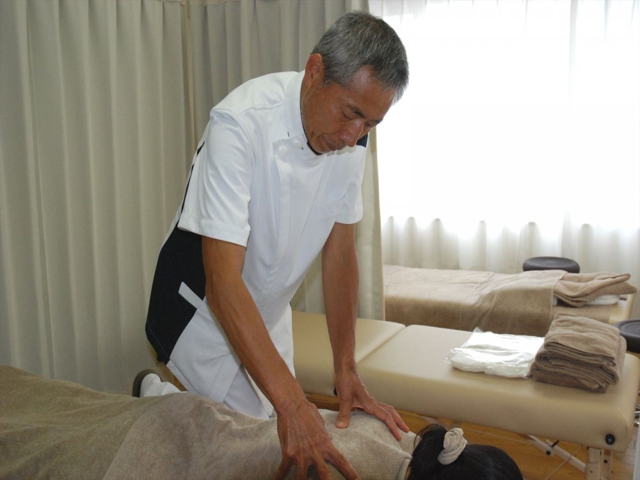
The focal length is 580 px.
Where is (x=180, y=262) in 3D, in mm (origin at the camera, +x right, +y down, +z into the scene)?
(-343, 54, 1421)

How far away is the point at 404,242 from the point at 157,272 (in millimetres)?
3412

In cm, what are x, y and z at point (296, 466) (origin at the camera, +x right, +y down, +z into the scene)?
(-5, 44, 112)

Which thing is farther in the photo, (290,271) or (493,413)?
(493,413)

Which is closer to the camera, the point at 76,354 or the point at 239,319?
the point at 239,319

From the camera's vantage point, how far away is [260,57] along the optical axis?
122 inches

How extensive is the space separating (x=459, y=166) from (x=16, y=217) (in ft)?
10.5

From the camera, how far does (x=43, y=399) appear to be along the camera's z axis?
5.15 ft

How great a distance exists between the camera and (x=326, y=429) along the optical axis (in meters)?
1.28

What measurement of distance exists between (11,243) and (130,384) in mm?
948

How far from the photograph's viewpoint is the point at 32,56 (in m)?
2.35

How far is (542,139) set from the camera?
13.8ft

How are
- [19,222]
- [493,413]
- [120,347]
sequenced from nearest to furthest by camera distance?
[493,413] → [19,222] → [120,347]

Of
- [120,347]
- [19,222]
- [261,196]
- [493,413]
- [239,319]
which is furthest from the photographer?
[120,347]

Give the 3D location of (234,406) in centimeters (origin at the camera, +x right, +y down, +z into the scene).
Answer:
(-23, 46, 158)

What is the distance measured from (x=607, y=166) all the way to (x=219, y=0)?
9.25ft

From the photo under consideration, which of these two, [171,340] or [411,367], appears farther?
[411,367]

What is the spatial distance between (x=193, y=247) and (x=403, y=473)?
687 mm

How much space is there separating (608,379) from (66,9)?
8.27ft

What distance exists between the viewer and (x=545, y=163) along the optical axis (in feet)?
13.9

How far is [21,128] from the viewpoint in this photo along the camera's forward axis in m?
2.26

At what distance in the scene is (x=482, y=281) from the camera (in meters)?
3.50

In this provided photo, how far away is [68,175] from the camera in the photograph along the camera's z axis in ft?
8.21
